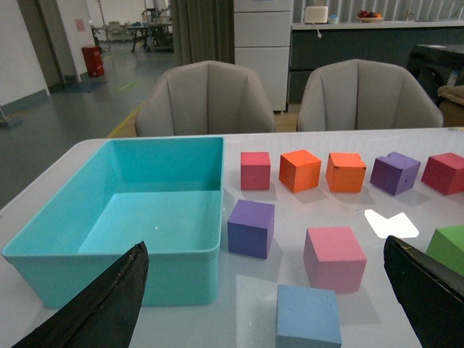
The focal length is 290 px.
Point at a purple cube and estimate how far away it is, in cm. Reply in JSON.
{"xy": [250, 222], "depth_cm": 40.5}
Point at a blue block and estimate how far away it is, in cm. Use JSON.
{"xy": [308, 322], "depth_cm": 27.6}
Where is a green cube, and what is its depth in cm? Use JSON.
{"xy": [445, 248], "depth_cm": 37.2}
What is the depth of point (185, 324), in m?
0.345
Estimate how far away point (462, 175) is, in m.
0.540
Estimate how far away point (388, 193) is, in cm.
56.8
